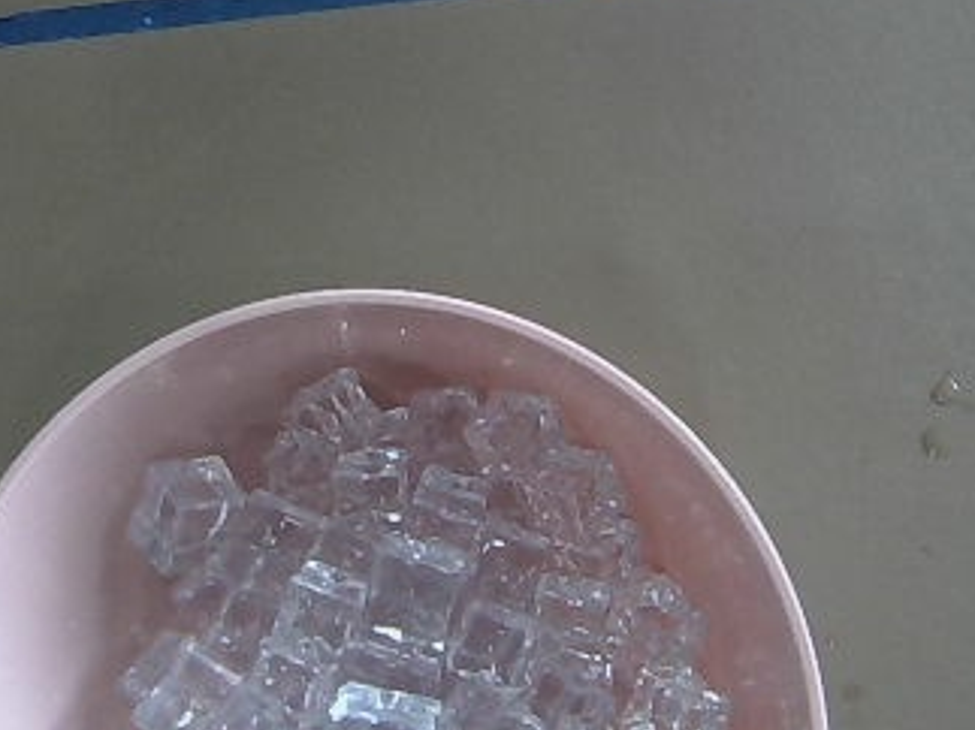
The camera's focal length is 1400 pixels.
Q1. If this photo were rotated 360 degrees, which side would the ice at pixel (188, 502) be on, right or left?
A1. Left.

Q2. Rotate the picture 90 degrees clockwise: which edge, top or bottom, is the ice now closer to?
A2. Top.

